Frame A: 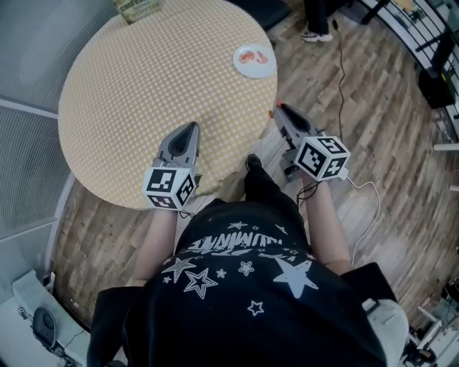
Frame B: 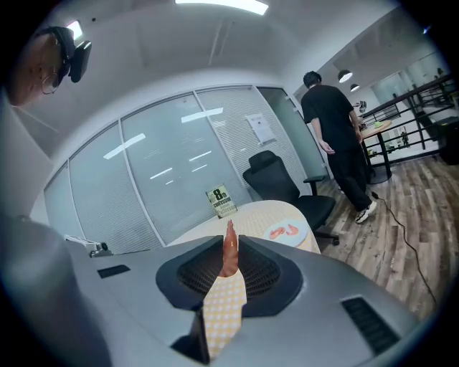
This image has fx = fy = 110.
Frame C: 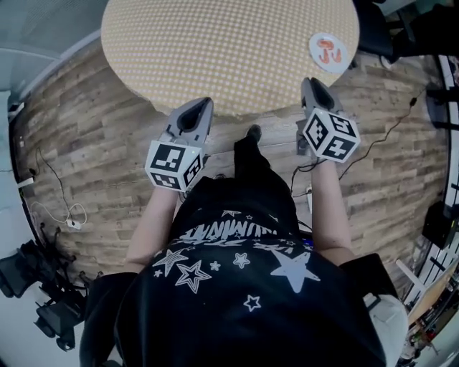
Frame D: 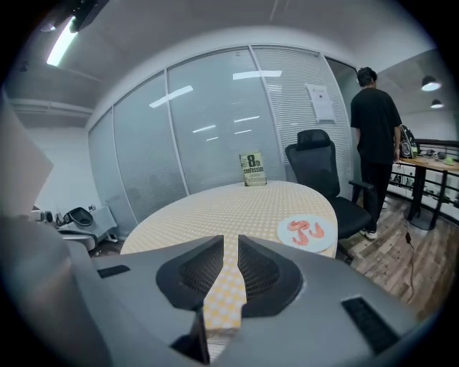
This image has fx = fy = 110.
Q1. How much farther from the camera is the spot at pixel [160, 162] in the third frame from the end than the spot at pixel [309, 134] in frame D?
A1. 24.9 cm

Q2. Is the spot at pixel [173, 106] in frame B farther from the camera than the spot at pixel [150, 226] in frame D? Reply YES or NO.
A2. YES

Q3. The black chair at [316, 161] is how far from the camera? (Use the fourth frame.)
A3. around 83.5 cm

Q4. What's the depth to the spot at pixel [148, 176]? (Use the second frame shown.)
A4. around 99.9 cm

